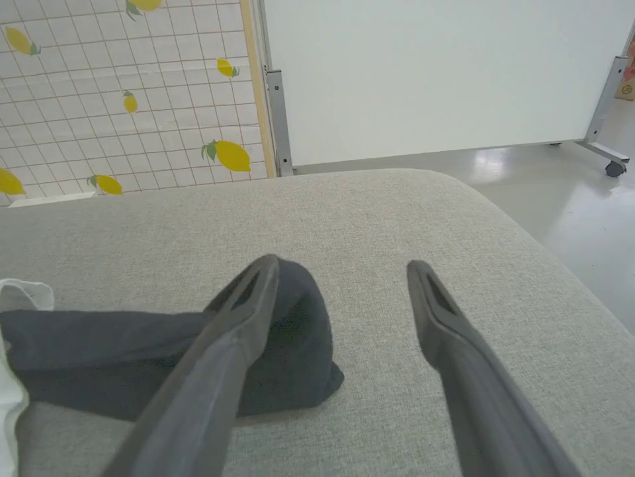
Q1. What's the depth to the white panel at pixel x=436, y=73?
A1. 40.5 inches.

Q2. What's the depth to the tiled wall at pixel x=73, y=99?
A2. 30.0 inches.

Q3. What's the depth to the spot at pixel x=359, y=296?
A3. 9.4 inches.

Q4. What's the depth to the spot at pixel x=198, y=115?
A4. 32.2 inches.

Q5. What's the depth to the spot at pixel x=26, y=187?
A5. 34.2 inches.

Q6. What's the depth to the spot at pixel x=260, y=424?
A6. 6.7 inches.

